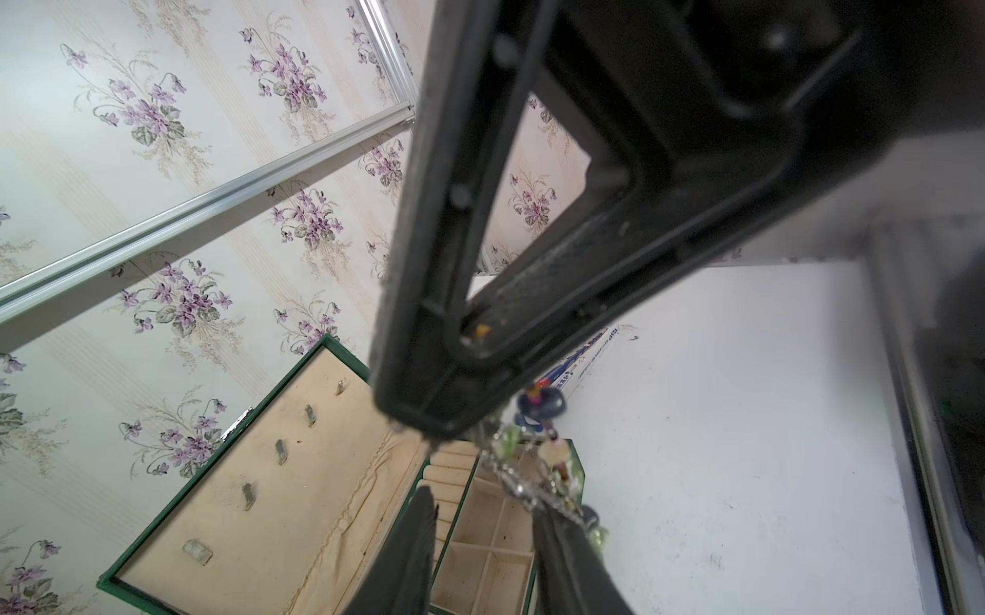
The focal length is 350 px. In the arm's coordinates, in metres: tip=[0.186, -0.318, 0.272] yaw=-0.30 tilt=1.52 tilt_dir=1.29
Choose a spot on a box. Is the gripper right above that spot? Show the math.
Box: pixel (264, 539)
Going straight down, the gripper lands: below the picture
Error right in the picture ≈ -0.260 m
Error up in the picture ≈ 0.105 m
Picture right, in the arm's axes = (cos(yaw), sin(yaw)) = (cos(-0.30), sin(-0.30)) = (0.955, -0.296)
Picture up, in the arm's axes = (-sin(yaw), cos(yaw)) = (0.296, 0.955)
Move = error right × picture right + error up × picture up = -0.260 × (0.955, -0.296) + 0.105 × (0.296, 0.955) = (-0.217, 0.177) m
Target = tip + move = (0.186, -0.318) + (-0.217, 0.177) = (-0.031, -0.141) m
Length of the move = √((-0.217)² + 0.177²) = 0.280 m
Lined up (within 0.02 m)? 0.280 ≥ 0.02, so no
